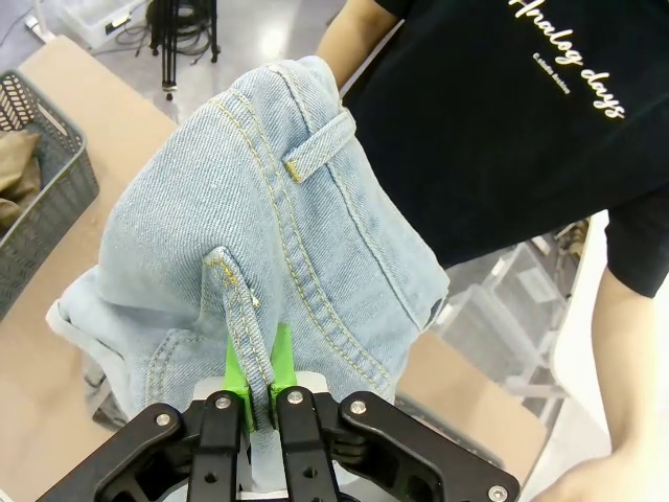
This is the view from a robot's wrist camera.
Q: From the camera, how far is the denim bottoms at pixel column 261, row 231? (in meters) A rough figure will do. Answer in a sentence.
A: It's 0.13 metres away.
Q: Distance to point column 547, row 282 exceeds distance to point column 463, row 163 by how much? (in meters) A rough figure will do. Tell me briefly.
A: by 1.25 metres
Q: Range to point column 460, row 33? (in meters) A rough figure will do. Tell me briefly.
A: Maybe 0.31 metres.
Q: Depth estimate for point column 572, row 328, please. (in meters) A rough figure will do. Tell me briefly.
A: 0.67 metres.
Q: Does the camera see point column 444, row 209 from a shorter distance than point column 74, row 28? (yes/no)
A: yes
